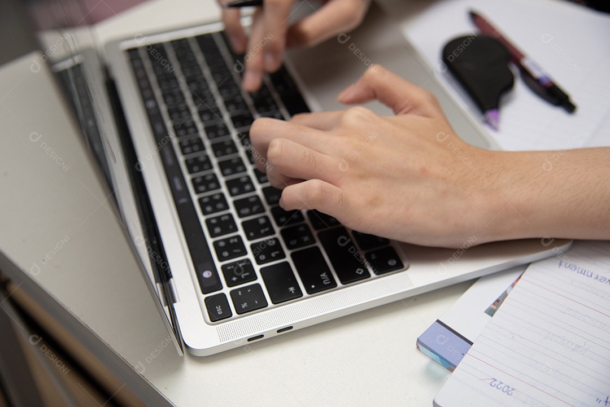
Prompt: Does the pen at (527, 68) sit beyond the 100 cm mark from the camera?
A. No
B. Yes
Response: A

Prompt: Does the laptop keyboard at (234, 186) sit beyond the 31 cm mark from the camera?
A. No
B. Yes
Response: B

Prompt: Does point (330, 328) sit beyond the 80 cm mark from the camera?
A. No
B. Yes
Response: A

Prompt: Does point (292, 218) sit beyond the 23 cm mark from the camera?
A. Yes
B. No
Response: A

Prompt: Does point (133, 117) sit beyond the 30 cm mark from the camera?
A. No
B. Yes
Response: B

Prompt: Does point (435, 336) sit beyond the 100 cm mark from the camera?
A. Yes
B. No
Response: B

